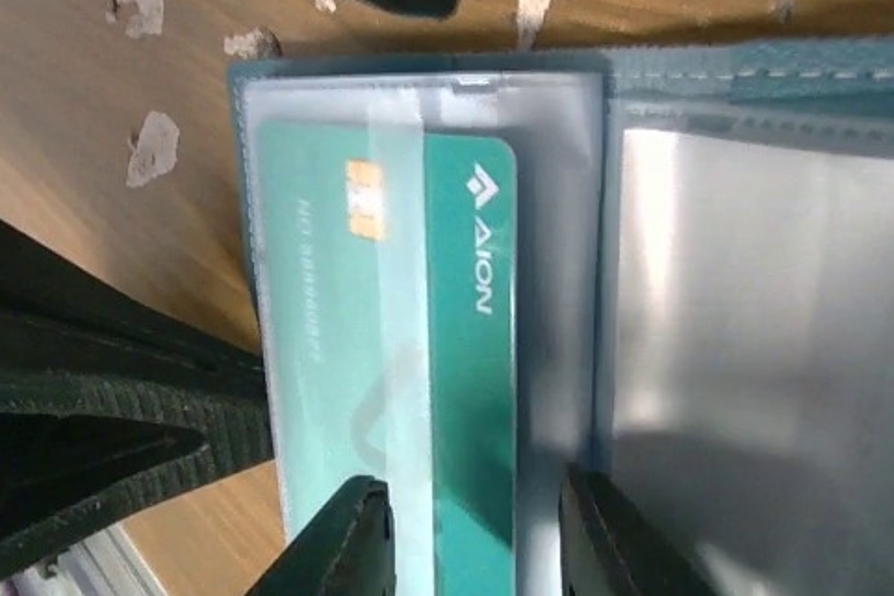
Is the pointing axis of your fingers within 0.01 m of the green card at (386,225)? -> No
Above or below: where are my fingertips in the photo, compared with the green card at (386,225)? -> Below
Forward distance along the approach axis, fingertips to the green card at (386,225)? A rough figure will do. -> Around 0.02 m
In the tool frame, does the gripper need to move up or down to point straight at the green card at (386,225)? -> Up
